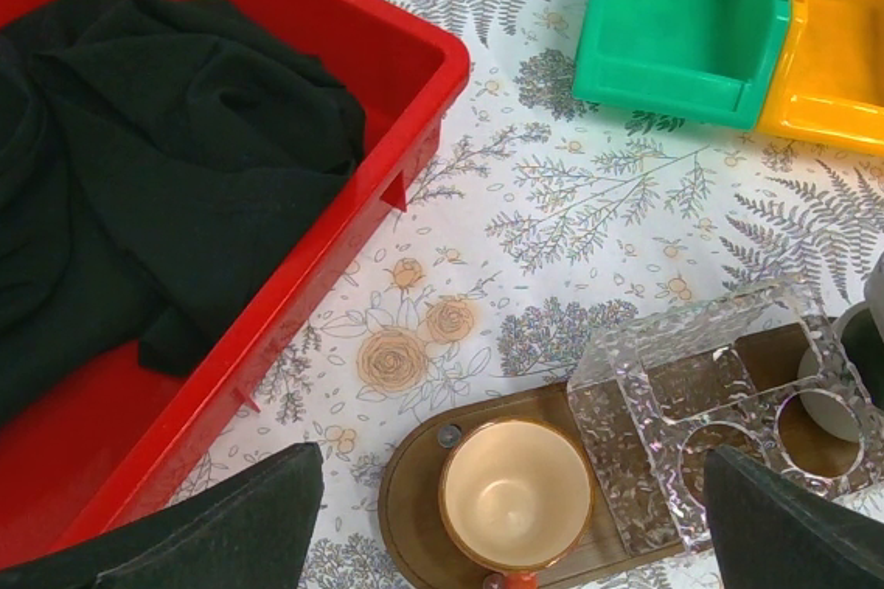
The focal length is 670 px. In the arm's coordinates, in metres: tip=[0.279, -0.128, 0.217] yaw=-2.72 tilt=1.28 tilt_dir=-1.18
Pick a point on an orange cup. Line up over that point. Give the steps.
Orange cup: pixel (513, 491)
Going straight down, the gripper lands at: (486, 544)
Offset right in the picture ≈ 0.011 m
Offset up in the picture ≈ 0.021 m
Picture right, in the arm's axes = (cos(yaw), sin(yaw)) = (cos(-2.72), sin(-2.72)) = (-0.912, -0.409)
Picture up, in the arm's axes = (-sin(yaw), cos(yaw)) = (0.409, -0.912)
Move = offset right · picture right + offset up · picture up = 0.011 · (-0.912, -0.409) + 0.021 · (0.409, -0.912) = (-0.001, -0.024) m
New position = tip + move = (0.279, -0.128) + (-0.001, -0.024) = (0.278, -0.152) m
Length of the move = √((-0.001)² + (-0.024)²) = 0.024 m
Lined up before moving (within 0.02 m)? 0.024 ≥ 0.02, so no
